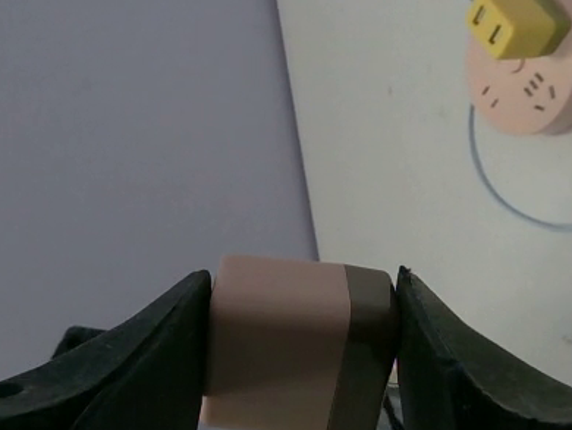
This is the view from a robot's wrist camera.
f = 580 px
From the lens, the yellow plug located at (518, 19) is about 31.9 cm away.
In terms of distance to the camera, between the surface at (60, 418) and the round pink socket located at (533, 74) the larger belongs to the round pink socket located at (533, 74).
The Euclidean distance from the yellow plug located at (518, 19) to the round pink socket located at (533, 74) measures 5.5 cm.
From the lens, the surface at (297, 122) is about 76.5 cm away.
